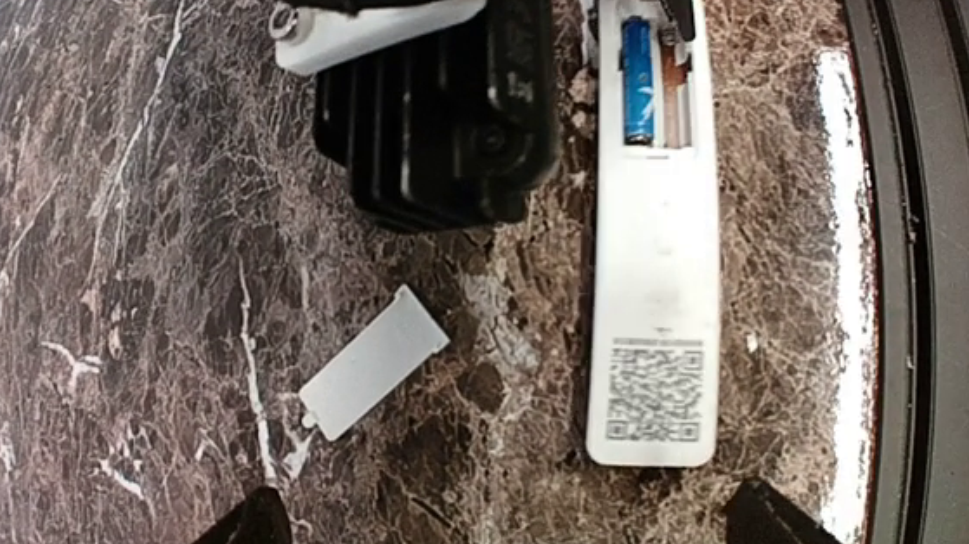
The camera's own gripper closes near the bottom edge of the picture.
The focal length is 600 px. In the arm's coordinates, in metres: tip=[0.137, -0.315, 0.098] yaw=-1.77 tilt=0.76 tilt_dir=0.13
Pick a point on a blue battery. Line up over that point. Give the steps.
Blue battery: at (637, 54)
Spot straight below the gripper: (582, 463)
Gap right in the image ≈ 0.024 m
Gap up in the image ≈ 0.123 m
Image right, in the arm's axes = (cos(yaw), sin(yaw)) = (cos(-1.77), sin(-1.77)) = (-0.198, -0.980)
Image up, in the arm's axes = (-sin(yaw), cos(yaw)) = (0.980, -0.198)
Move = gap right * image right + gap up * image up = 0.024 * (-0.198, -0.980) + 0.123 * (0.980, -0.198) = (0.116, -0.048) m
New position = tip + move = (0.137, -0.315) + (0.116, -0.048) = (0.253, -0.363) m
Distance to move = sqrt(0.116^2 + (-0.048)^2) = 0.126 m
Already lined up (within 0.02 m)? 0.126 >= 0.02, so no
